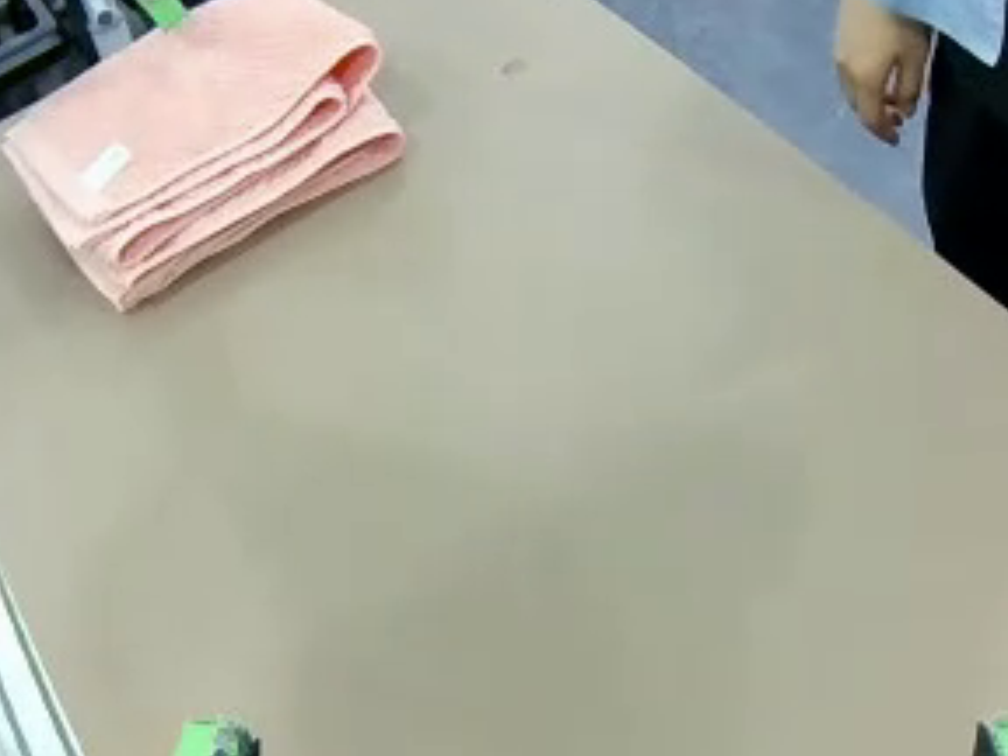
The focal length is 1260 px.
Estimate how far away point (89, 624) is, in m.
0.672
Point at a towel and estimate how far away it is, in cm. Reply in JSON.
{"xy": [208, 138], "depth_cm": 84.3}
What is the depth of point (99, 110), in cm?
87.9
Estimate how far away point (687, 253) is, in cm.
80.7
